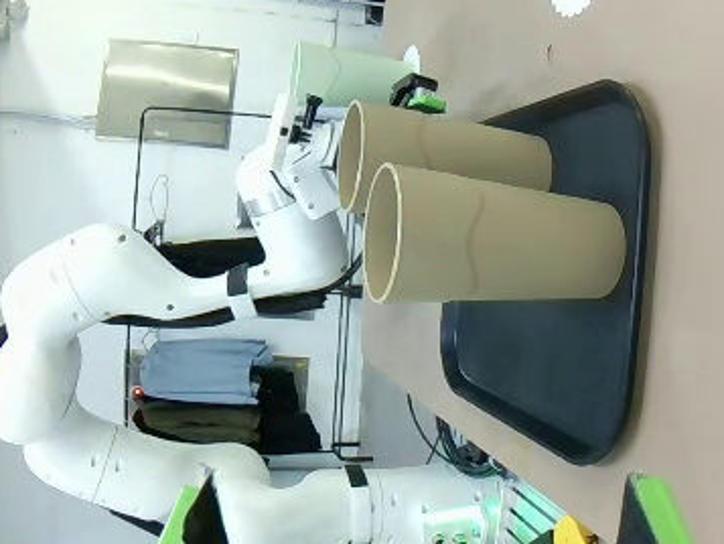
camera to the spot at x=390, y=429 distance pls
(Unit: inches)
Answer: Approximately 157.6 in.
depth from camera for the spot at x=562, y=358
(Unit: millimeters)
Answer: 528 mm from the camera.
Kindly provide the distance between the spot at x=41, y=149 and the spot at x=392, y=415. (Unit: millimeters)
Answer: 2530 mm
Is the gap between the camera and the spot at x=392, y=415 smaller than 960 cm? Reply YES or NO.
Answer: YES
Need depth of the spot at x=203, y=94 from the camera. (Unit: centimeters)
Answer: The spot at x=203, y=94 sits about 410.7 cm away.
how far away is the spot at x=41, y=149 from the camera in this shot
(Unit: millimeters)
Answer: Looks like 3993 mm.
